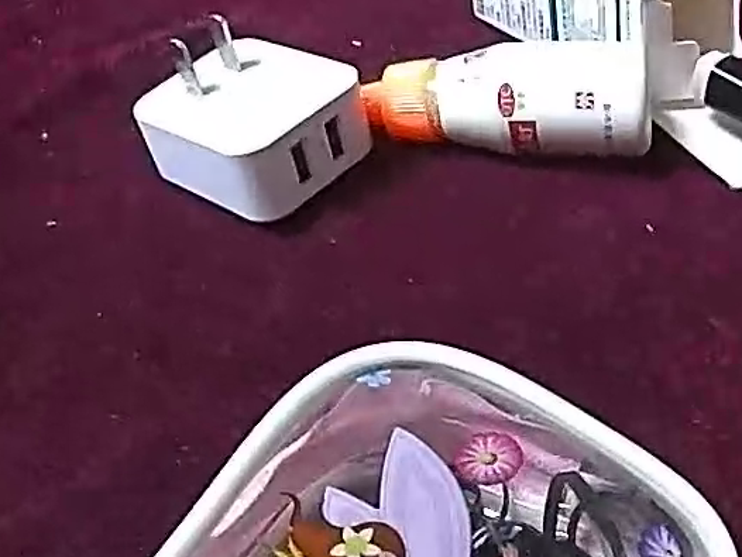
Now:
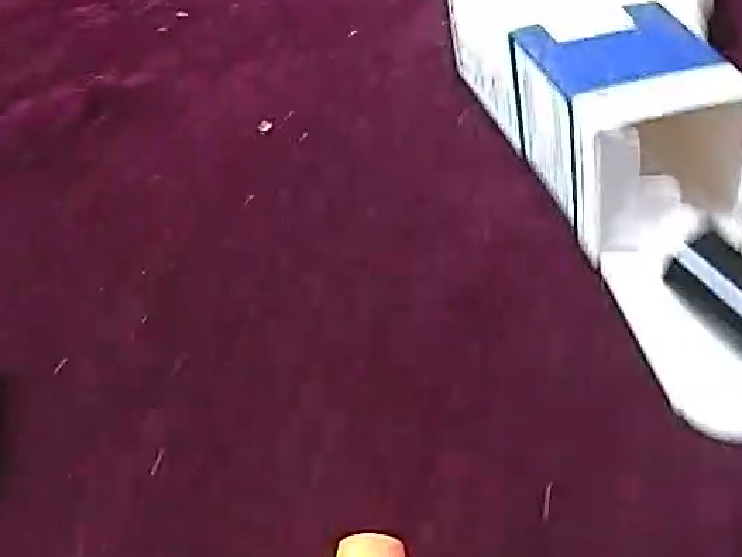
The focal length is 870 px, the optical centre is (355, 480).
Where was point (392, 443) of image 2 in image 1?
[520, 214]
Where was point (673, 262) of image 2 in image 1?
[713, 77]
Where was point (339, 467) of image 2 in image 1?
[482, 230]
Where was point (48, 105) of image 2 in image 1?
[143, 45]
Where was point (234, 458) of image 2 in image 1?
[393, 234]
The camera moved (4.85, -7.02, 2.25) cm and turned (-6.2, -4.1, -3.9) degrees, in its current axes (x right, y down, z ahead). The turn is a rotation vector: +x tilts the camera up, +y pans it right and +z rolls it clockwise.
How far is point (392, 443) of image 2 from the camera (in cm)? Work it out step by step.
Same point in image 1: (520, 214)
Lens distortion: too large to triangulate
Depth ~ 15.4 cm
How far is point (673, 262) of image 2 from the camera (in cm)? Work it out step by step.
Same point in image 1: (713, 77)
Lens distortion: too large to triangulate
Depth ~ 14.0 cm
